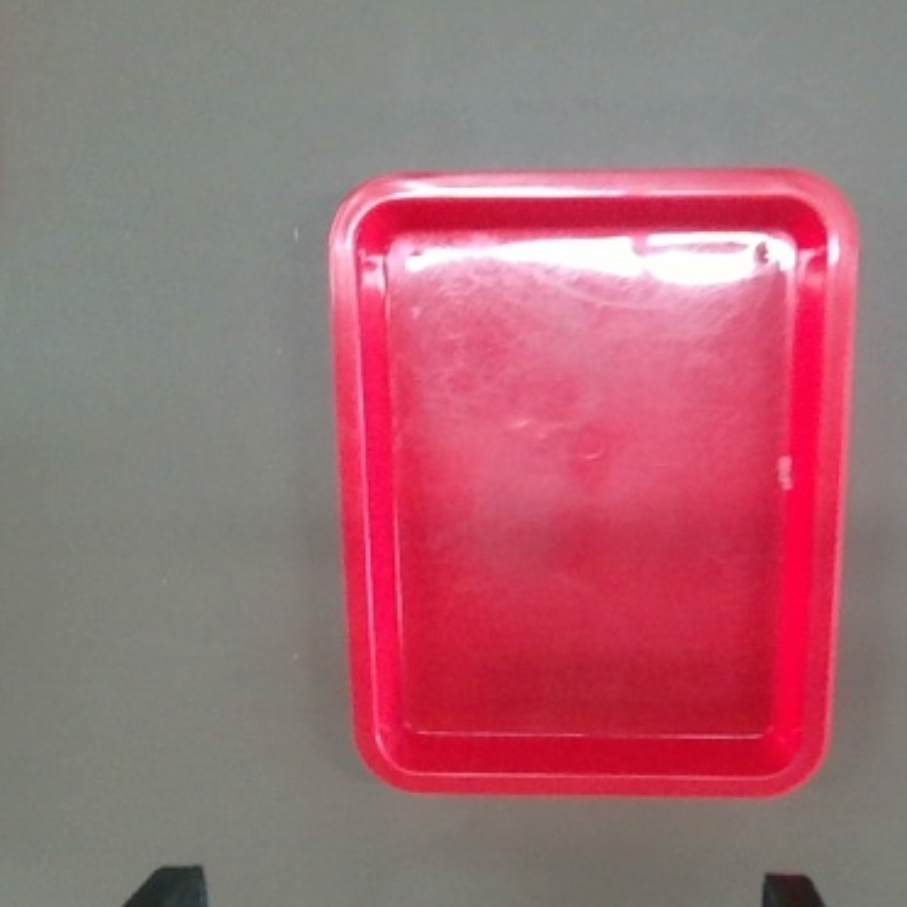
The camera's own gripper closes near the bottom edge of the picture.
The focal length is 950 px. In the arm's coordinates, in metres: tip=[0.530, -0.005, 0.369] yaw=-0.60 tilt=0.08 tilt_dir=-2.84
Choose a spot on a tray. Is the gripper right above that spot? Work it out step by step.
Tray: at (591, 366)
Where the gripper would land: (565, 539)
Offset right in the image: about 0.015 m
Offset up in the image: about 0.095 m
Image right, in the arm's axes = (cos(yaw), sin(yaw)) = (cos(-0.60), sin(-0.60)) = (0.825, -0.565)
Image up, in the arm's axes = (-sin(yaw), cos(yaw)) = (0.565, 0.825)
Move = offset right * image right + offset up * image up = 0.015 * (0.825, -0.565) + 0.095 * (0.565, 0.825) = (0.066, 0.070) m
New position = tip + move = (0.530, -0.005) + (0.066, 0.070) = (0.596, 0.065) m
Distance to move = sqrt(0.066^2 + 0.070^2) = 0.096 m
Lined up (within 0.02 m)? 0.096 >= 0.02, so no
